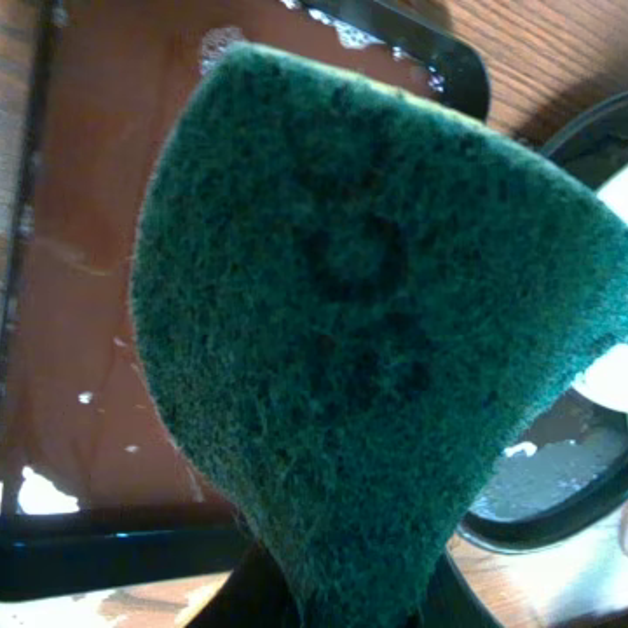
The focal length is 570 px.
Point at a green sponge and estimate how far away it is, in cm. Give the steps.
Pixel: (389, 278)
Opposite edges: (196, 464), (504, 138)
Span in pixels = √((504 − 196)² + (464 − 138)²) = 448 px
Actual span ≈ 5.5 cm
Depth = focal length × actual span ÷ span in pixels = 570 × 5.5 ÷ 448 = 7.0 cm
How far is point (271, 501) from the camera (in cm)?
6.9
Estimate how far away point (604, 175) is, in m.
0.379
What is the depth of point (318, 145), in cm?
6.3
